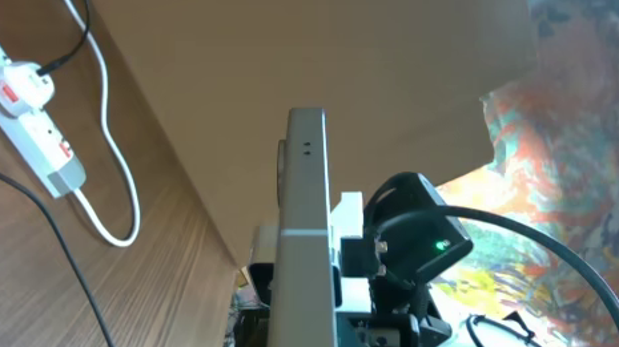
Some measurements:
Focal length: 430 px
Please tell me whether pixel (312,132) or pixel (55,331) is farther from the camera.
Answer:
Pixel (55,331)
How far is pixel (453,342) from pixel (354,87)? A rough figure will do.
Answer:
Approx. 62 cm
Pixel (304,266) vs pixel (196,141): is the first one farther from the camera?
Answer:
No
Okay, pixel (453,342) versus pixel (354,87): which one's closer to the camera?
Answer:
Pixel (453,342)
